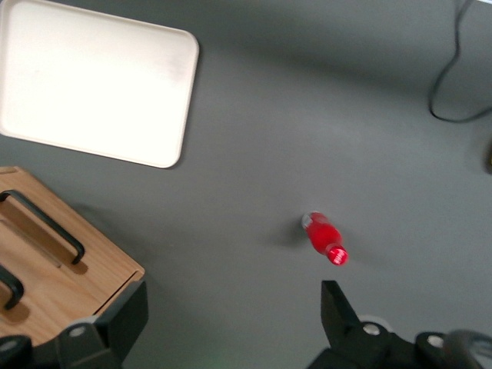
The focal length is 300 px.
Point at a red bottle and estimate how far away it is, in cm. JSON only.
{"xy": [327, 241], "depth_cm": 47.2}
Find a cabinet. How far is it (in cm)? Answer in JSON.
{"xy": [62, 262], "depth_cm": 47.8}
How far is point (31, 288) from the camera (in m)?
0.40
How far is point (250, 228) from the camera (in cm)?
62.5
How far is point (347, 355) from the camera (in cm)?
8.2
